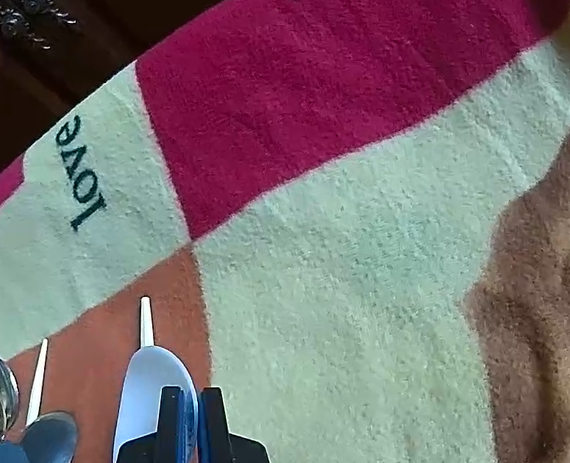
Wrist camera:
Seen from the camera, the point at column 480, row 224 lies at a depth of 14 cm.
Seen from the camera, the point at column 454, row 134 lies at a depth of 15 cm.
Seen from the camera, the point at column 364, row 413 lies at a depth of 12 cm.
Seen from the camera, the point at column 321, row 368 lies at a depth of 14 cm.
